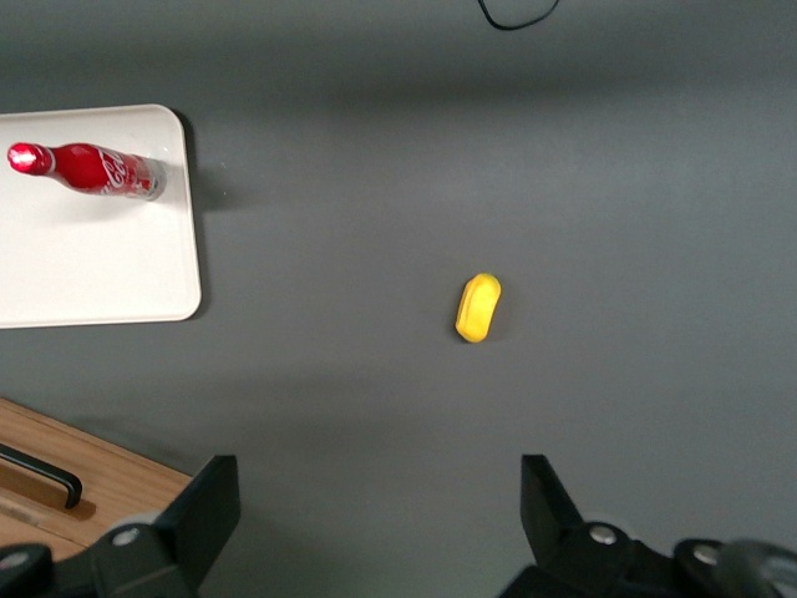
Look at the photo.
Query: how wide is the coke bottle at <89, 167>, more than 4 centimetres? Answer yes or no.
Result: yes
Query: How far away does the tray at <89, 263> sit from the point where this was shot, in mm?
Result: approximately 617 millimetres
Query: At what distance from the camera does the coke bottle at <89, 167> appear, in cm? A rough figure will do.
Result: approximately 47 centimetres
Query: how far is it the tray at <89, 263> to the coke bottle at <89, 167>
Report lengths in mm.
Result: approximately 195 millimetres
